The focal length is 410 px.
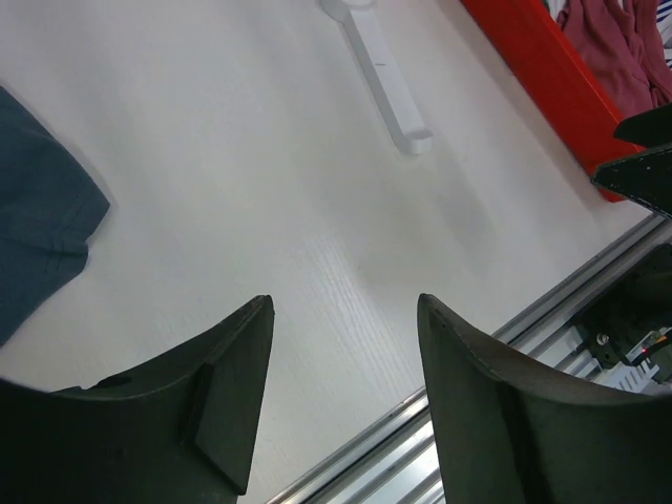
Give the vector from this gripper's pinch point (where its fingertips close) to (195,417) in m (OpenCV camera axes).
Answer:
(-0.028, 0.011, -0.074)

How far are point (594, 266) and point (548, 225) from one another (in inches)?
3.16

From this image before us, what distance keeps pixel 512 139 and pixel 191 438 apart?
1.614ft

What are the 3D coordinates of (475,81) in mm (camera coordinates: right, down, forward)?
(155, -199, 472)

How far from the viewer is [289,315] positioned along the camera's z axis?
13.87 inches

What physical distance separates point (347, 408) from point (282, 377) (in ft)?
0.21

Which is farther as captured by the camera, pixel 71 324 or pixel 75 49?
pixel 75 49

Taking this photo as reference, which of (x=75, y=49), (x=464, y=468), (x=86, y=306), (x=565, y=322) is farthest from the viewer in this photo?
(x=565, y=322)

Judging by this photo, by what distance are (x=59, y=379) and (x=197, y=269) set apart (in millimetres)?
122

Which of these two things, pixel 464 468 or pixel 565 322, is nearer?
pixel 464 468

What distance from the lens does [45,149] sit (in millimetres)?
295

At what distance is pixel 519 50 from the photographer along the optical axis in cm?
47.1

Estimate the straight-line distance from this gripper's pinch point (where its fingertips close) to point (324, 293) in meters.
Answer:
0.22

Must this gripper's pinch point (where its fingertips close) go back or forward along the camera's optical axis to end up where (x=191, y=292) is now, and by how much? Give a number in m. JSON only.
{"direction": "forward", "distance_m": 0.180}

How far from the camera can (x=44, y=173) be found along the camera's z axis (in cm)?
29.2

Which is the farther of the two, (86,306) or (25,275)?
(86,306)

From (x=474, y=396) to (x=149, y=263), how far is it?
0.30 meters

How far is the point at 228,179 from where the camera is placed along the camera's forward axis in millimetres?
355

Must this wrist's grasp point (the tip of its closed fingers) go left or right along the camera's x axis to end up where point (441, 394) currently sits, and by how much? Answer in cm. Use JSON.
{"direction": "right", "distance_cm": 2.7}

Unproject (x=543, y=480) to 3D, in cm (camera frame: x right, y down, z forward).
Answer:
(3.0, 3.4, 6.0)

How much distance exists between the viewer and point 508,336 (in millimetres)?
427

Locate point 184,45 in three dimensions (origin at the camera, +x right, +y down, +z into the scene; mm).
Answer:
(-140, -185, 362)

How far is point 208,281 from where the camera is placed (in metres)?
0.34

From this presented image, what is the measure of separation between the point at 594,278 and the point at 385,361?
28.9 cm

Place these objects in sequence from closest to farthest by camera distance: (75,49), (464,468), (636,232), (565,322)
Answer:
(464,468) < (75,49) < (565,322) < (636,232)

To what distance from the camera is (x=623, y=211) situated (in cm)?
52.0

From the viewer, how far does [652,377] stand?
0.48 metres
